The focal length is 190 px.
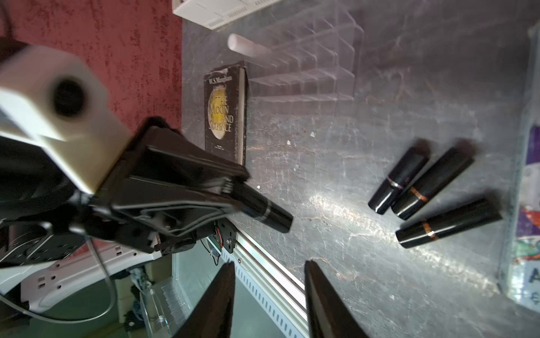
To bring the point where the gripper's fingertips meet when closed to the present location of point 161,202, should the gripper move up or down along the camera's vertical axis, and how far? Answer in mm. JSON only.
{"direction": "up", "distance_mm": 27}

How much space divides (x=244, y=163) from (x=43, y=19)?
21.53 inches

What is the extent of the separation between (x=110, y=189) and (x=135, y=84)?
1.905 feet

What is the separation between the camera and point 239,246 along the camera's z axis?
460mm

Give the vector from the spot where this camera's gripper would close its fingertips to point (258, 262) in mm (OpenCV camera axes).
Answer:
(-17, 145, 316)

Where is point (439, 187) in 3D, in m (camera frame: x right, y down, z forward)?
(0.162, 0.019, 0.177)

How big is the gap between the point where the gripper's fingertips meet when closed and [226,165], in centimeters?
7.7

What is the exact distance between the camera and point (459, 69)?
171 millimetres

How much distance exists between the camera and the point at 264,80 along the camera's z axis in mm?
345

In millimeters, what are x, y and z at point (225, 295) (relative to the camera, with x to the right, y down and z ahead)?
(-17, 50, 77)

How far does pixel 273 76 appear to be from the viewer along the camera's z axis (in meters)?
0.329

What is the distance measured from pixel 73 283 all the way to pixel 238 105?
0.408 metres

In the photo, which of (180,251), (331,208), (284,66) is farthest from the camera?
(180,251)

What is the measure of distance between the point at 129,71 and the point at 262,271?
0.631m

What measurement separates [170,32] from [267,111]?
0.497 meters

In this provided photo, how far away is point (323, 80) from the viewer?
26.3 centimetres

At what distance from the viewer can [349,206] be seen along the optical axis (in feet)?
0.843

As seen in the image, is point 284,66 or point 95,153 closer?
point 95,153

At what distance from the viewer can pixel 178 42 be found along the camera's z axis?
0.621 metres

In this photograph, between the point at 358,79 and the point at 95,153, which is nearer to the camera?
the point at 95,153

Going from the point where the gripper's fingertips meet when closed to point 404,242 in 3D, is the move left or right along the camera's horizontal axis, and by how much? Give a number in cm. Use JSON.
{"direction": "right", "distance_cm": 14.5}

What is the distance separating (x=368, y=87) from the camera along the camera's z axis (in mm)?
225

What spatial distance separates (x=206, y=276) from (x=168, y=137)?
606mm

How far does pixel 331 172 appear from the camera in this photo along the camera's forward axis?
0.886 ft

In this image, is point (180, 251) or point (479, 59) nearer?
point (479, 59)

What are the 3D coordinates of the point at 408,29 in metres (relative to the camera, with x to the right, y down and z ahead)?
(0.146, -0.130, 0.193)

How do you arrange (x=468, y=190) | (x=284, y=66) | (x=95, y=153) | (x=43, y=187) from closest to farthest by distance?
1. (x=95, y=153)
2. (x=43, y=187)
3. (x=468, y=190)
4. (x=284, y=66)
